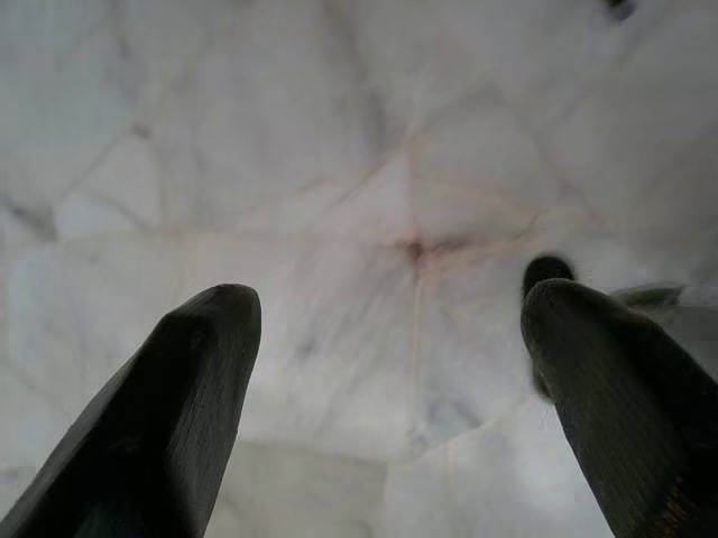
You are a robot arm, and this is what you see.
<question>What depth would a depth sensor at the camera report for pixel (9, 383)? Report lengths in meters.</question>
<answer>~0.846 meters</answer>
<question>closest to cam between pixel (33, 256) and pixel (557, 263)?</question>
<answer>pixel (557, 263)</answer>
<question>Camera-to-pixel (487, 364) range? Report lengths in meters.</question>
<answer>~0.643 meters</answer>
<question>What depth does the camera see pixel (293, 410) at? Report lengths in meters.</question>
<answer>~0.701 meters</answer>
